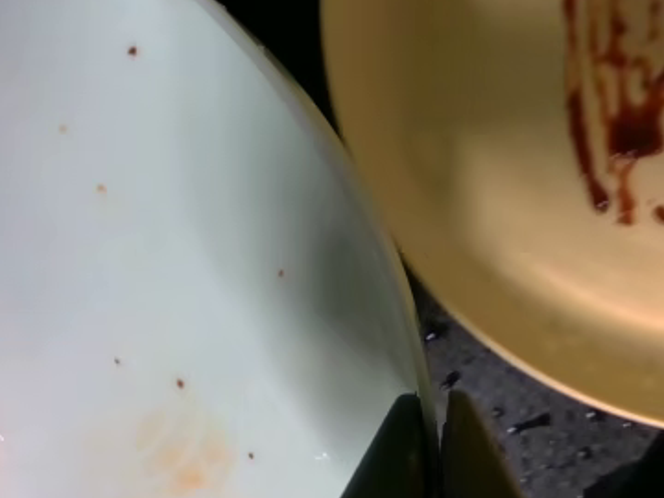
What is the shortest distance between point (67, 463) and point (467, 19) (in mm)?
139

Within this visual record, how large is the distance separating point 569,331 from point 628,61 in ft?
0.23

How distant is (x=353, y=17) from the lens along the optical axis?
0.14 metres

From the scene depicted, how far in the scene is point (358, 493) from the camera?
6.5 cm

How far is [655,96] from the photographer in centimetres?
13.7

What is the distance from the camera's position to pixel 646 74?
136mm

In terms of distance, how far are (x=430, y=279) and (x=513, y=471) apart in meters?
0.07

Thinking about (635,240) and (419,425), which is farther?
(635,240)

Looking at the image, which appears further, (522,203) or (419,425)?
(522,203)

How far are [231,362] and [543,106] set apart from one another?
0.09 meters

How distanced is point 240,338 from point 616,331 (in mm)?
95

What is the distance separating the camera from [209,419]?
0.420ft

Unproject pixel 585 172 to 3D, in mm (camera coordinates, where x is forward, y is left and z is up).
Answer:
(143, -64, 19)

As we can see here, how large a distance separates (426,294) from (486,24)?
0.07 meters

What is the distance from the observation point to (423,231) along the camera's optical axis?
150 mm

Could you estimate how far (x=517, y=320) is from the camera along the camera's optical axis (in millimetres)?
147

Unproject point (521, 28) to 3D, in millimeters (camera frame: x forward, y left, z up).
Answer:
(140, -46, 54)

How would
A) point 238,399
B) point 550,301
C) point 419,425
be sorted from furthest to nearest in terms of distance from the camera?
point 550,301, point 238,399, point 419,425

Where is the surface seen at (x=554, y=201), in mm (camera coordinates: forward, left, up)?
(146, -57, 12)

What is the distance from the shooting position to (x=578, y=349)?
14.6 cm

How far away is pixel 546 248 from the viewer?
14.9 cm

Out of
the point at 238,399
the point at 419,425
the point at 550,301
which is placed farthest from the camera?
the point at 550,301
